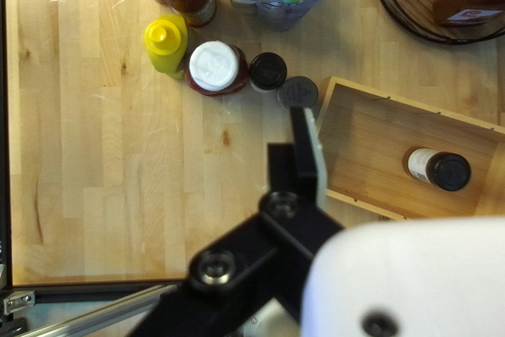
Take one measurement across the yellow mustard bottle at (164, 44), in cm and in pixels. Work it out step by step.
True size ≈ 4.7 cm
Endpoints: (144, 41), (186, 48)
Apparent size = √((186 − 144)² + (48 − 41)²) = 43 px
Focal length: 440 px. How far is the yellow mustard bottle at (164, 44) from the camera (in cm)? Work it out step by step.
Distance from the camera = focal length × true size ÷ apparent size = 440 × 4.7 ÷ 43 = 48.1 cm
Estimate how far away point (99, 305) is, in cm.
61.6
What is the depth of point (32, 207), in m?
0.622
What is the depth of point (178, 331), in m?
0.090
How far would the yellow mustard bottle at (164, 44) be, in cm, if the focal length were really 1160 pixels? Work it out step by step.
Distance from the camera = focal length × true size ÷ apparent size = 1160 × 4.7 ÷ 43 = 126.8 cm
